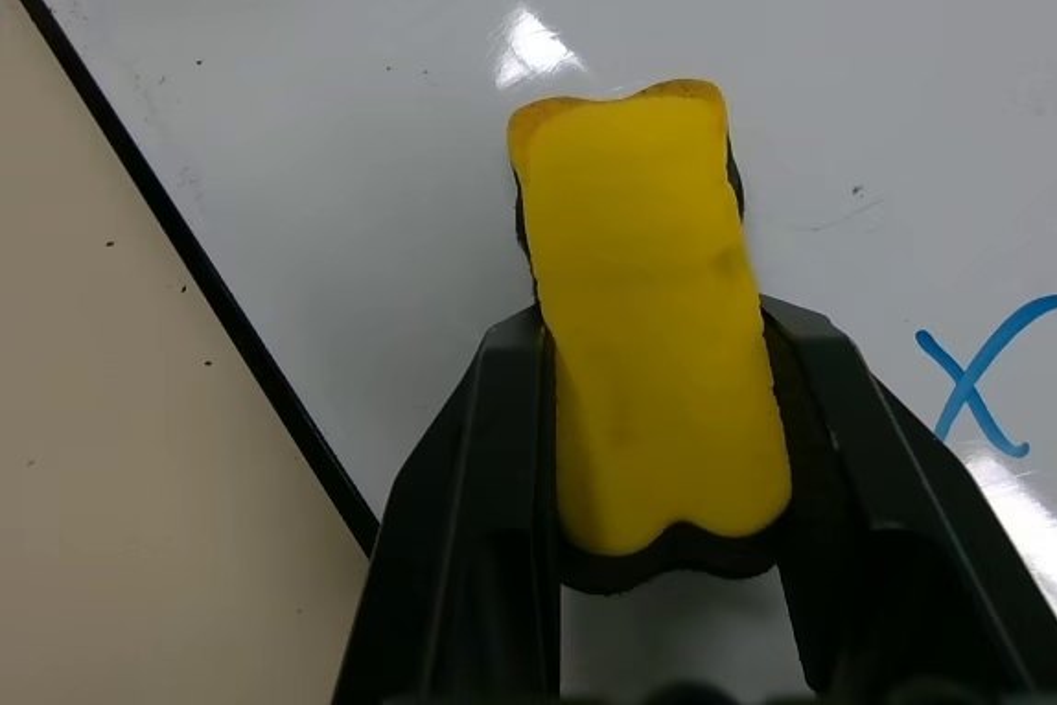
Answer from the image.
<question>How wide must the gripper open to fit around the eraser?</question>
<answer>Best guess: 2.5 cm.</answer>
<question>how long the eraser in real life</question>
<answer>6.1 cm, roughly.</answer>
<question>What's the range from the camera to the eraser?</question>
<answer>Somewhere near 8.7 cm.</answer>
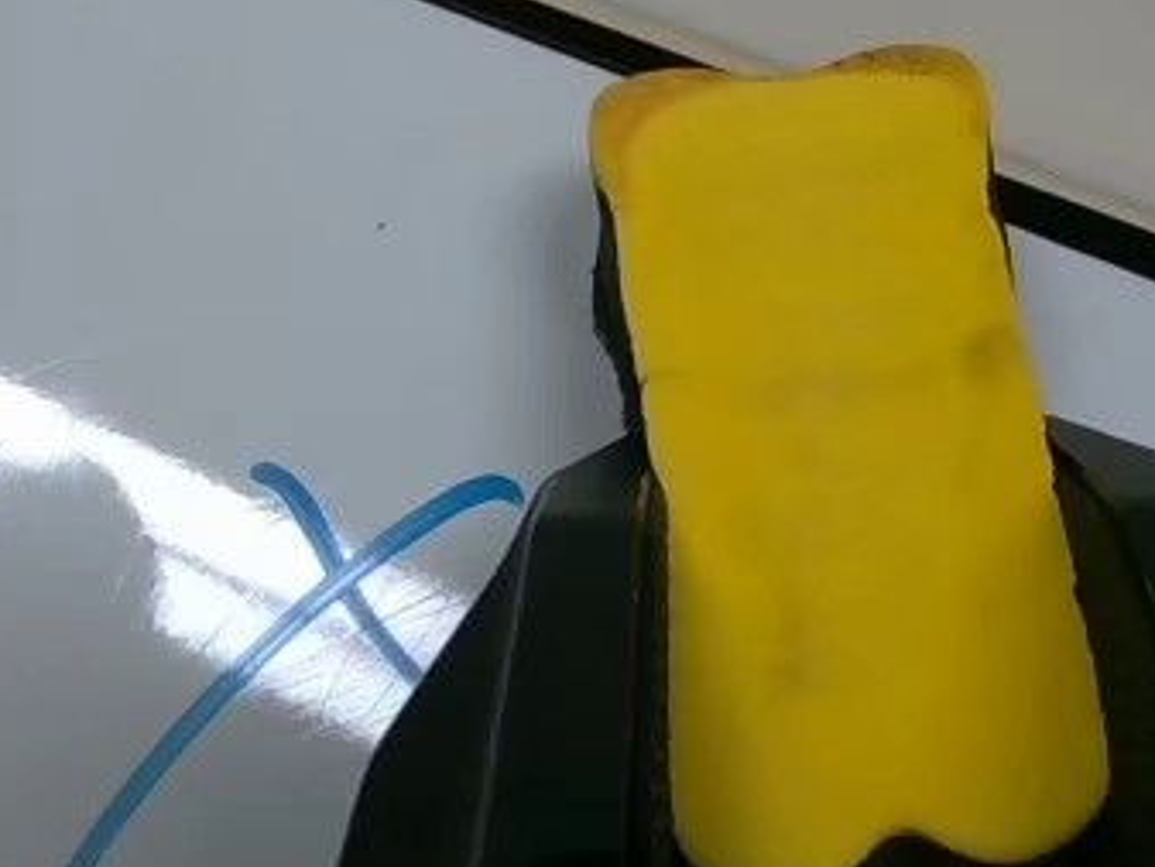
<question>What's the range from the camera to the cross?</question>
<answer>Somewhere near 12.1 cm.</answer>
